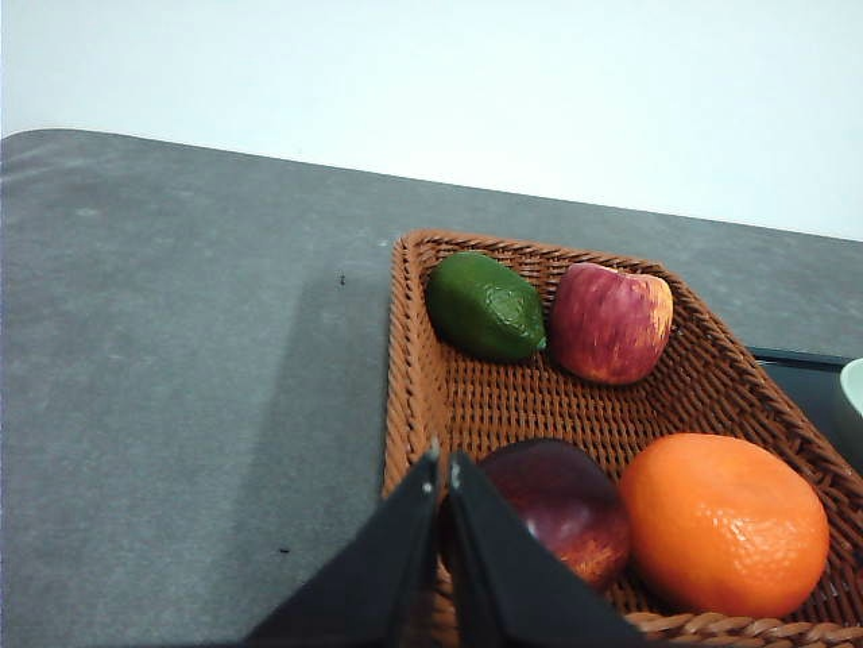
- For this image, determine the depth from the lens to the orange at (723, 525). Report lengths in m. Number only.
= 0.215
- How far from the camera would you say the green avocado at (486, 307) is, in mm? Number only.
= 357
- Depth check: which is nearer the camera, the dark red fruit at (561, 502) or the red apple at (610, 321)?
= dark red fruit
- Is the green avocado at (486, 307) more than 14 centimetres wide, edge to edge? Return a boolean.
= false
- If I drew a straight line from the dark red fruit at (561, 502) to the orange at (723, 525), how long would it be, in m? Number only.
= 0.059
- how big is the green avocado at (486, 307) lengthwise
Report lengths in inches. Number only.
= 3.3
